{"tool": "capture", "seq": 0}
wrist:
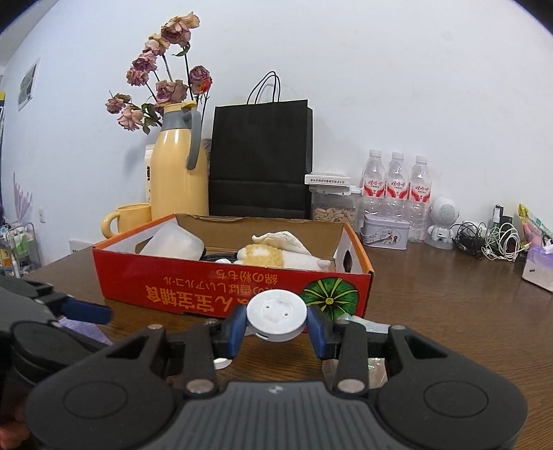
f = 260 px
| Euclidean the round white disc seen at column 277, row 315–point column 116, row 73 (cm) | 117.4 |
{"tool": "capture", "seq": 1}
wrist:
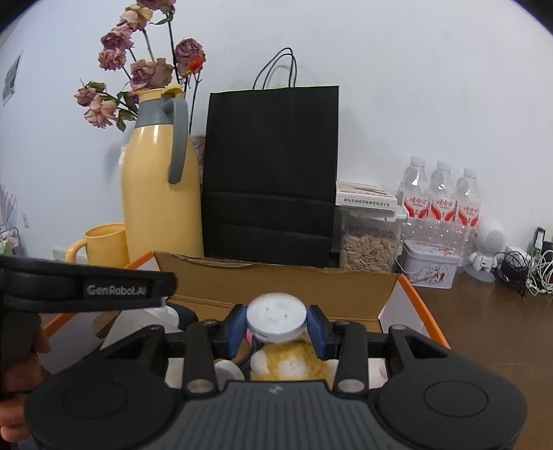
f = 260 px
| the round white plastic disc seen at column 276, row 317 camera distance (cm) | 14.0 |
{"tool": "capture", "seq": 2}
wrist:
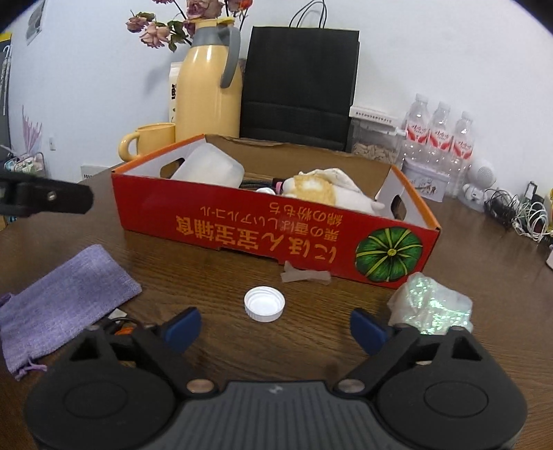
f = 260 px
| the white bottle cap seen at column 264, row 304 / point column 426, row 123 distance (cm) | 58.3 |
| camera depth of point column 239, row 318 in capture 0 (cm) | 11.7 |
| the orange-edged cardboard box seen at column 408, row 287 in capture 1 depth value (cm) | 25.4 |
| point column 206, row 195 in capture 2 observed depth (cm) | 21.1 |
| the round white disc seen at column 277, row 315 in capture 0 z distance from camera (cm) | 14.1 |
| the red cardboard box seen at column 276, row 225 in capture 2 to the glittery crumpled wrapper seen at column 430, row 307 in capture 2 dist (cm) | 13.6 |
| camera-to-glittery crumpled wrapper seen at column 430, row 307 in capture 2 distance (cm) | 13.5 |
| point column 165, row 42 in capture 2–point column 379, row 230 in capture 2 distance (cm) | 64.2 |
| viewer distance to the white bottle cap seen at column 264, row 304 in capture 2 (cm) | 18.8 |
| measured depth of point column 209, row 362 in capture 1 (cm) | 6.7 |
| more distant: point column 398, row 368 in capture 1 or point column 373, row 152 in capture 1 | point column 373, row 152 in capture 1 |
